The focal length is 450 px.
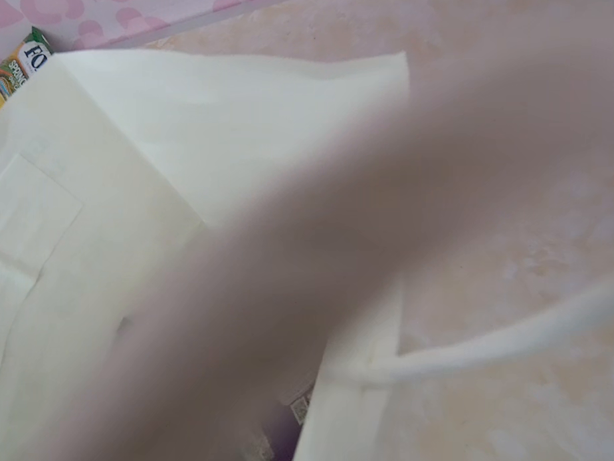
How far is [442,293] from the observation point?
360 mm

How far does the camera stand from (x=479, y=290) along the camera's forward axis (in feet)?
1.176

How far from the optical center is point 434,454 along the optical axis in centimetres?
32.1

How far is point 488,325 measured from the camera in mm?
348

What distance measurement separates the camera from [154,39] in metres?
0.510

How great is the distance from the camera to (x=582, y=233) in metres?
0.366

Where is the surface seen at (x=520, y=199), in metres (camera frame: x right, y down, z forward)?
(0.153, -0.020, 0.381)

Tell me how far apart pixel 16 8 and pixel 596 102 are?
1.899 ft

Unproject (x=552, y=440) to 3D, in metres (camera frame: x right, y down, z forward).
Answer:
(0.149, 0.125, 0.320)

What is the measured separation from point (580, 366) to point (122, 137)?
31.8cm

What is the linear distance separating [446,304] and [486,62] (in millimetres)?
206

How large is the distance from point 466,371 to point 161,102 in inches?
10.73

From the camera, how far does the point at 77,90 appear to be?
158mm

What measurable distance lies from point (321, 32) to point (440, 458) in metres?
0.366

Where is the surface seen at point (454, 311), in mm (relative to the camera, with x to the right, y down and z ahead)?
(101, 56, 354)

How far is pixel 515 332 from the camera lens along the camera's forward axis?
34.5 cm

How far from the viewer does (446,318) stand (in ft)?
1.158

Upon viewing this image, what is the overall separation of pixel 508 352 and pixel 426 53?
9.83 inches
